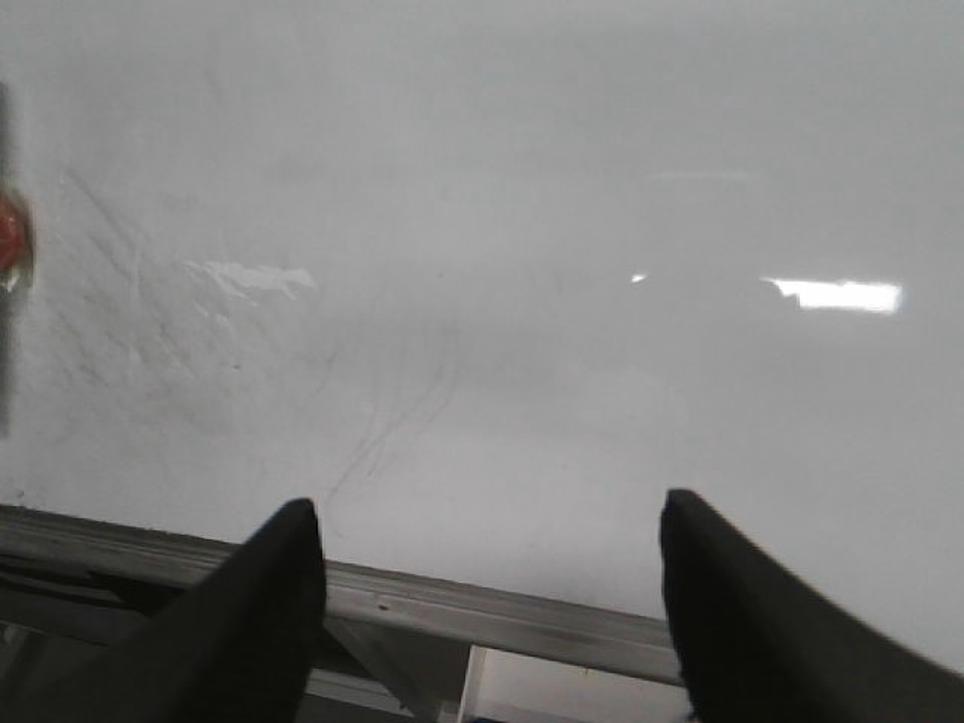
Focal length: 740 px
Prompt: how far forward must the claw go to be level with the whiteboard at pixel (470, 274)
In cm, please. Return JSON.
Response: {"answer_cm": 13.2}

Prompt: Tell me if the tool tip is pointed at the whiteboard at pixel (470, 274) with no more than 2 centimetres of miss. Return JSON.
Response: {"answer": true}

